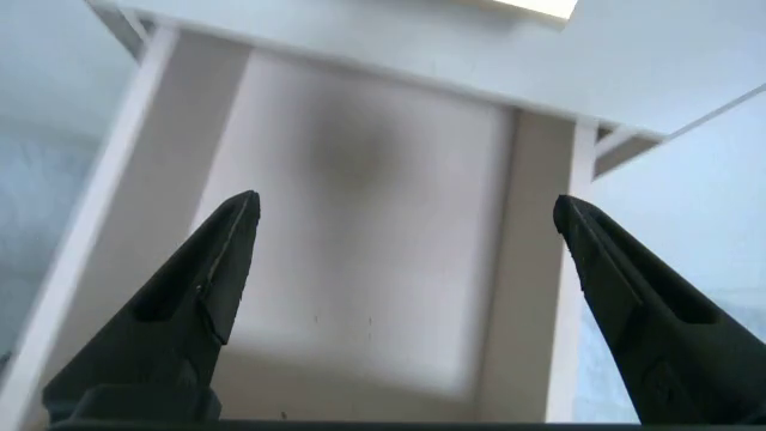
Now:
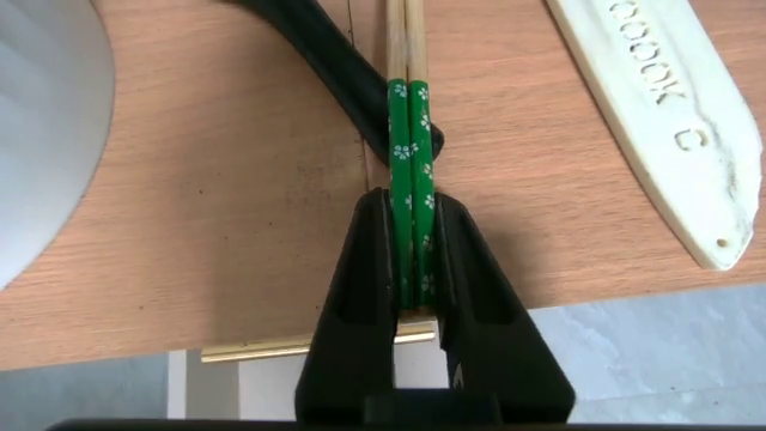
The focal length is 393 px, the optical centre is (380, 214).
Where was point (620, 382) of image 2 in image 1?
[593, 386]
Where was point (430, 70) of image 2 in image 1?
out of view
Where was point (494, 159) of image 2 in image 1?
out of view
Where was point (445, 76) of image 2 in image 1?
out of view
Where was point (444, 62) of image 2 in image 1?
out of view
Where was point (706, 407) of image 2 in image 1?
out of view
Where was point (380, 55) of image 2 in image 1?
out of view
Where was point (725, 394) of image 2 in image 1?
out of view
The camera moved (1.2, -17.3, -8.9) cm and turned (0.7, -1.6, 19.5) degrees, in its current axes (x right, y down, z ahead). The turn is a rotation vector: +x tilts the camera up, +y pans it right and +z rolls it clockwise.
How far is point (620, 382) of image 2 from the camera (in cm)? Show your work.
In image 1: (593, 386)
Lens distortion: small
Corrected for the turn = (593, 386) rotated by (-0.7, 1.6, -19.5) degrees = (656, 310)
Parallax in y = 310 − 382 = -72 px
Pixels from centre = 310 − 214 = 96 px
Depth = (focal length × move down − pixels from centre × move ahead) ÷ parallax = (393 × (-17.3) − 96 × (-8.9)) ÷ (-72) = (-6798.9 − (-854.4)) ÷ (-72) = -5944.5 ÷ (-72) = 82.6 cm
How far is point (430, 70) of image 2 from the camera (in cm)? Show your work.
In image 1: out of view, so can't triangulate
Depth by eye ≈ 17.2 cm
